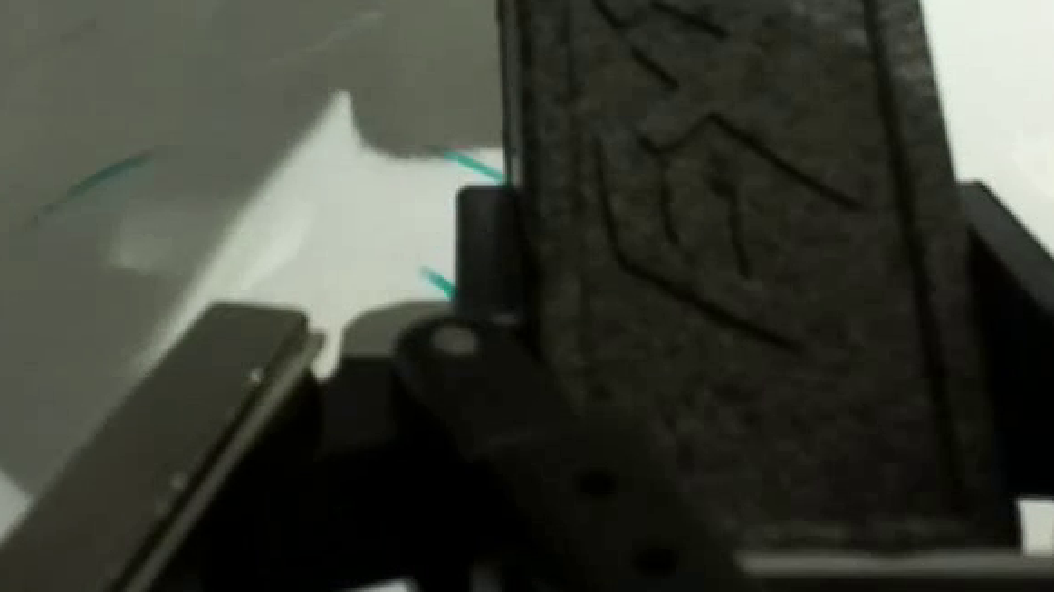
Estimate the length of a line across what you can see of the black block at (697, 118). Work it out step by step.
Real size ~ 4.9 cm
Opposite edges: (505, 151), (933, 78)
Apparent size = sqrt((933 - 505)**2 + (151 - 78)**2) = 434 px
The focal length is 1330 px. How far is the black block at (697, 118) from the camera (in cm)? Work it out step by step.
Depth = focal length * real size / apparent size = 1330 * 4.9 / 434 = 15.0 cm
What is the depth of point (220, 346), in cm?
11.8
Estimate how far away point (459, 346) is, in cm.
12.1
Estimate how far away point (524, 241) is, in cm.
14.5
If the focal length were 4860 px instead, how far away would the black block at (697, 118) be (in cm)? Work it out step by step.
Depth = focal length * real size / apparent size = 4860 * 4.9 / 434 = 54.9 cm
